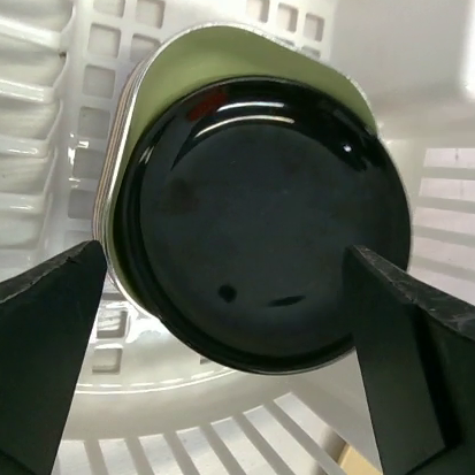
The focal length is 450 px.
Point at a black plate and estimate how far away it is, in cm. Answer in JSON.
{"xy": [258, 176], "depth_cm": 21.8}
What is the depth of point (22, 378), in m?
0.10
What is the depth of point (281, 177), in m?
0.22
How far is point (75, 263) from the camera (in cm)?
12.8
